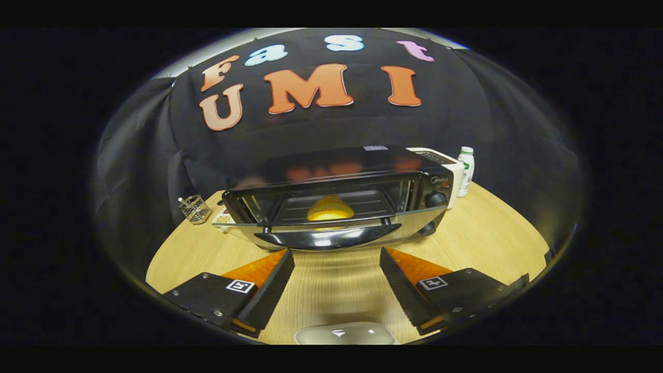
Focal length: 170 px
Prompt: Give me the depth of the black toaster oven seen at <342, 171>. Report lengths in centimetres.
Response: 26.7cm.

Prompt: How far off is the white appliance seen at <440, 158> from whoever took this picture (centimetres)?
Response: 42.5cm.

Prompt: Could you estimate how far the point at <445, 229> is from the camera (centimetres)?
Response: 35.7cm.

